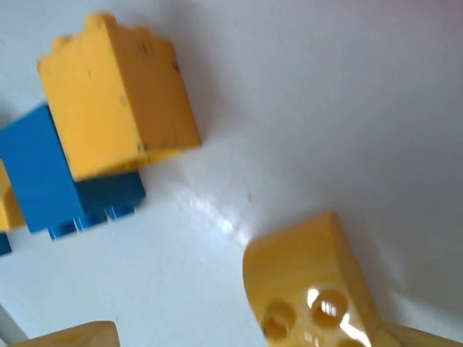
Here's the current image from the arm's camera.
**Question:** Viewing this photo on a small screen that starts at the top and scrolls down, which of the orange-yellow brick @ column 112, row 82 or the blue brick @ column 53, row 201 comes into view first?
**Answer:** the orange-yellow brick

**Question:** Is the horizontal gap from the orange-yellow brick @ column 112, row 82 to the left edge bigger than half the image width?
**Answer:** no

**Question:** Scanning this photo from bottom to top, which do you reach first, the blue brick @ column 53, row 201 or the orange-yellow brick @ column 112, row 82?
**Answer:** the blue brick

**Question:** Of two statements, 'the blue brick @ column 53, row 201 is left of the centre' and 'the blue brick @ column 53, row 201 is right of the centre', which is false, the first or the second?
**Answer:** the second

